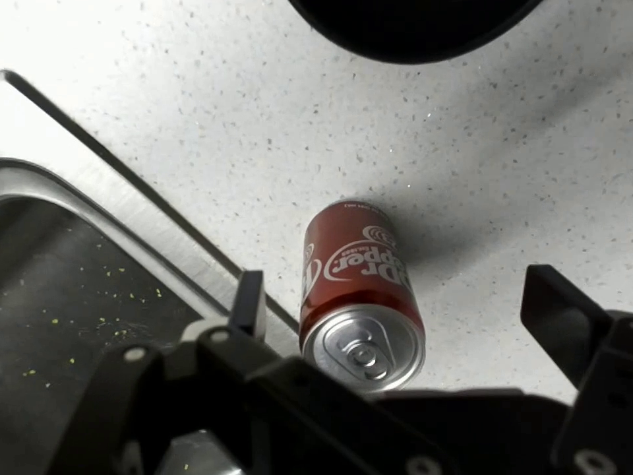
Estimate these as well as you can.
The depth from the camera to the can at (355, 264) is 9.1 inches.
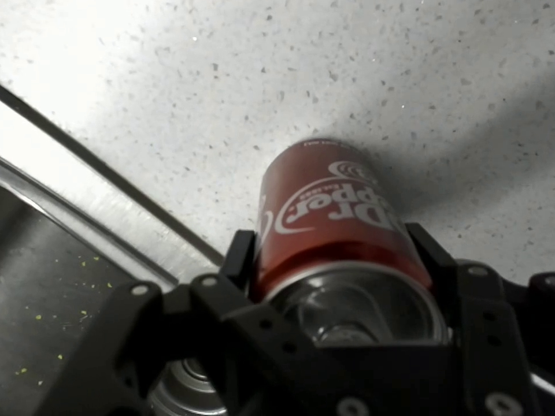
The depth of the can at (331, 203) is 5.6 inches.
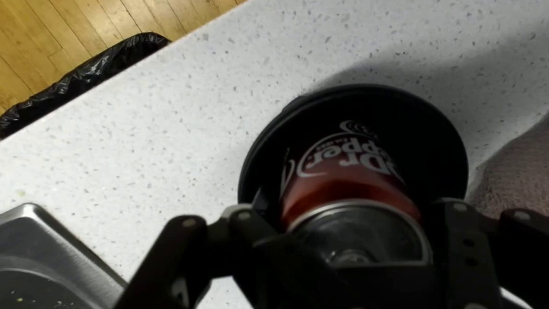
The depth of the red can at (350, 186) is 5.1 inches.
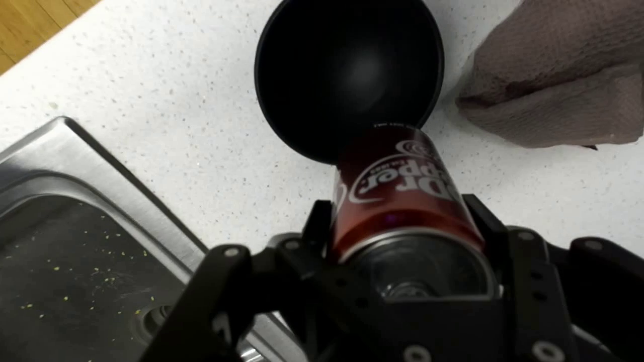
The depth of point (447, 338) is 3.3 inches.
